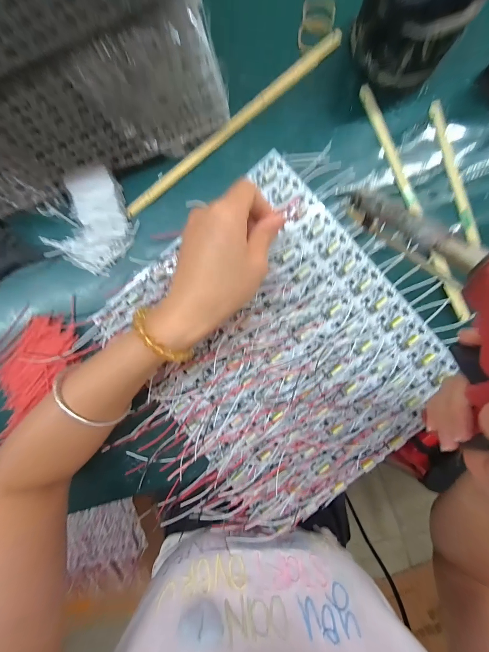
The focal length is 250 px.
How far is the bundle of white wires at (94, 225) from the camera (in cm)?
24.9
